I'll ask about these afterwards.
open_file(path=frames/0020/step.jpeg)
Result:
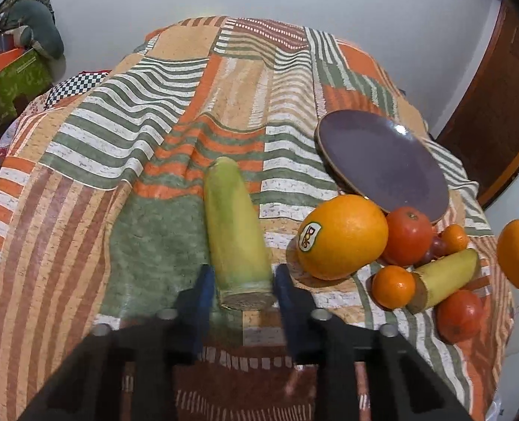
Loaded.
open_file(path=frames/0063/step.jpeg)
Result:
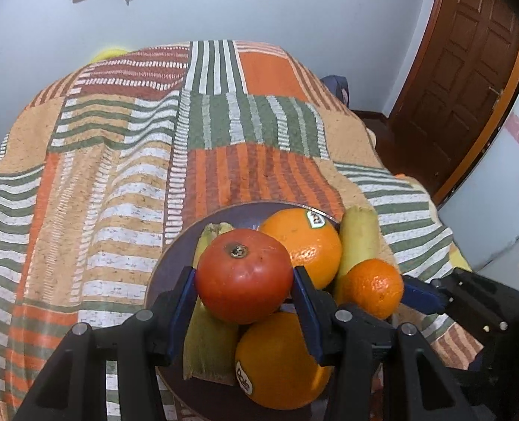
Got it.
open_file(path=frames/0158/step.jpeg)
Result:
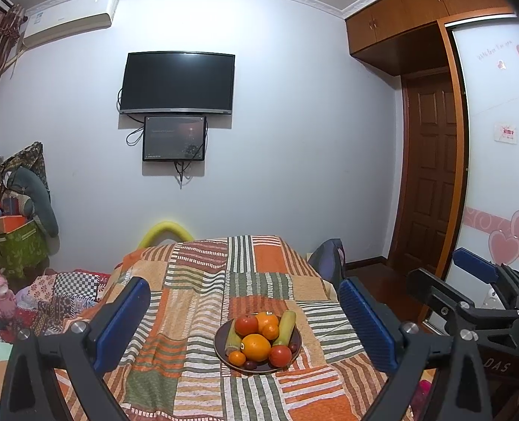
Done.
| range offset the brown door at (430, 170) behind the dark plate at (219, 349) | 48.1 inches |
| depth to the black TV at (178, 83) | 47.8 inches |
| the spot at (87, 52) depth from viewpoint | 38.2 inches |
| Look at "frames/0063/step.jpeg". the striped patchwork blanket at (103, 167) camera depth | 8.5 inches |
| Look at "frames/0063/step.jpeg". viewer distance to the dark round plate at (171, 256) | 6.6 inches |
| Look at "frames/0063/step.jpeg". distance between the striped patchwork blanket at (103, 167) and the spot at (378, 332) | 11.2 inches |
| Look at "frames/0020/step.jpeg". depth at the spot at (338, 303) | 5.5 inches |
